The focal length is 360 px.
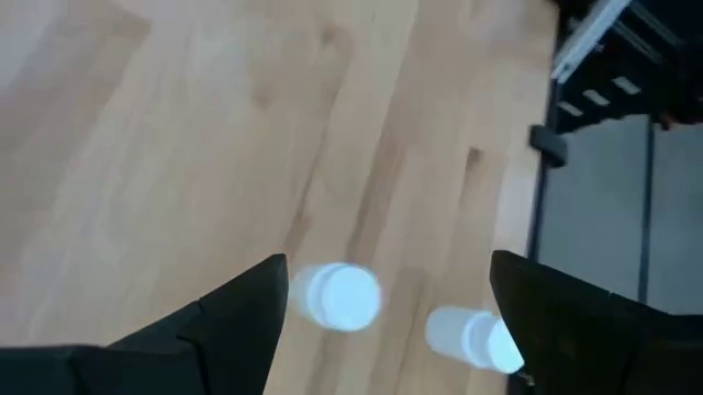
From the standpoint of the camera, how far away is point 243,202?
0.25 meters

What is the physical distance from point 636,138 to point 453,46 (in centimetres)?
206.1

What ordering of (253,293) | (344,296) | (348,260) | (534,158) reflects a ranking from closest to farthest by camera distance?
(253,293) → (344,296) → (348,260) → (534,158)

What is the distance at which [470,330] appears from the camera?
0.807 ft

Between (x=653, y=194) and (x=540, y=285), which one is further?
(x=653, y=194)

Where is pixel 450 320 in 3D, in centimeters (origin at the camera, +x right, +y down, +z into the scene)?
(7.3, 9.1, 26.8)

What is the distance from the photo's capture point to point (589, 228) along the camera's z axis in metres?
1.58

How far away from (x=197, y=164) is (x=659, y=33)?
23.81 inches

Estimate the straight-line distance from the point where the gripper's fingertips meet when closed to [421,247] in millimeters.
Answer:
196

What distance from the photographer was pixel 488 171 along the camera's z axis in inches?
13.54

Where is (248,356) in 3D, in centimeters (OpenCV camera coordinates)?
(-2.3, 3.4, 7.7)

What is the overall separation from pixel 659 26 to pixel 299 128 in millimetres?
528

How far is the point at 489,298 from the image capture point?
1.047 ft

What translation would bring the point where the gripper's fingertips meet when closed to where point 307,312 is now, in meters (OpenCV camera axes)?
(-0.040, 0.051, 0.115)

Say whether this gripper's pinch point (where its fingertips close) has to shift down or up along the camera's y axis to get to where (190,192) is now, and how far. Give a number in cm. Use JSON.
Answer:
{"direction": "up", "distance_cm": 2.5}

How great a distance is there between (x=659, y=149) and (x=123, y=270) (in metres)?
2.52

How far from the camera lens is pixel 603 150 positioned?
1.73 meters

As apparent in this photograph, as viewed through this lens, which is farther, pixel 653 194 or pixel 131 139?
pixel 653 194

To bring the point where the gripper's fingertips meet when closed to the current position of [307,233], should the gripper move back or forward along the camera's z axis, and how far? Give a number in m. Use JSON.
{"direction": "forward", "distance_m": 0.153}

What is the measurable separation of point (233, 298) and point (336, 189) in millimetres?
205

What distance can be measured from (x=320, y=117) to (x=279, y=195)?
0.07 meters

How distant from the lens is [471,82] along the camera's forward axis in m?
0.35

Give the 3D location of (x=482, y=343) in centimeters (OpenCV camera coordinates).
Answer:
(8.6, 9.5, 23.6)

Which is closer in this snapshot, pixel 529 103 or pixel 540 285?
pixel 540 285

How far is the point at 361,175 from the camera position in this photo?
0.29 meters

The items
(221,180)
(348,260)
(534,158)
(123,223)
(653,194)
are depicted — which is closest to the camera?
(123,223)

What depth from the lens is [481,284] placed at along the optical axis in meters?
0.32
